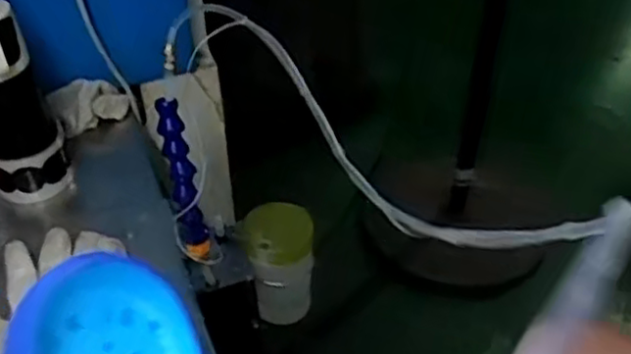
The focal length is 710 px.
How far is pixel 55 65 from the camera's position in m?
0.80

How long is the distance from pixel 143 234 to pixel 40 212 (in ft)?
0.39

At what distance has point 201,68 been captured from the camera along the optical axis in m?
0.88

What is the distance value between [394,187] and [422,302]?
45.6 cm

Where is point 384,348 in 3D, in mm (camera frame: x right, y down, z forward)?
(129, 323, 1346)

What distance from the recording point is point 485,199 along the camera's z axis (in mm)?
1838

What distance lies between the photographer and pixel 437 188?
1.78 metres

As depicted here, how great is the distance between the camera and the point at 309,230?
74.5 centimetres

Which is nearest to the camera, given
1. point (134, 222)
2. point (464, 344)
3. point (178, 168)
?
point (178, 168)

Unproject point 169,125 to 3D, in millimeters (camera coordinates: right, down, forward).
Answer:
(-129, -46, 623)

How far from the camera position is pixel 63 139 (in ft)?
2.41

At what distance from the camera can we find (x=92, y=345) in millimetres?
283

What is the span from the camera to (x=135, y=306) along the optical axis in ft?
0.97

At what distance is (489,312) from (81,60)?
0.93 metres

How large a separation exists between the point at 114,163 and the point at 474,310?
0.84 meters

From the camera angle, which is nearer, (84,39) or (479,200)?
(84,39)

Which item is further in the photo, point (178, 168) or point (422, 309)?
point (422, 309)

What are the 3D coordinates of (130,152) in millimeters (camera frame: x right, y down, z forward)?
(-214, -28, 812)

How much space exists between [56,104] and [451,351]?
891 millimetres

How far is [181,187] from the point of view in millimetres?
640

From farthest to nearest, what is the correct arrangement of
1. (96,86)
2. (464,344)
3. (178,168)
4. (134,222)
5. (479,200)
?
(479,200), (464,344), (96,86), (134,222), (178,168)

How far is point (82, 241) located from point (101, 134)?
196mm

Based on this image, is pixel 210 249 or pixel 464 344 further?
pixel 464 344
